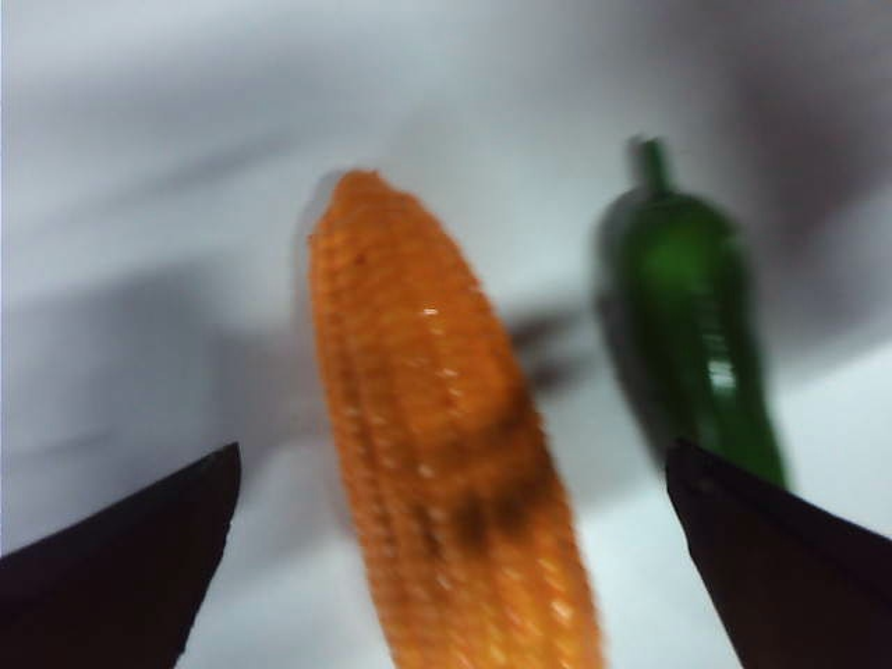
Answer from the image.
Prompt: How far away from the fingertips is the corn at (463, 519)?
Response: ~1.2 cm

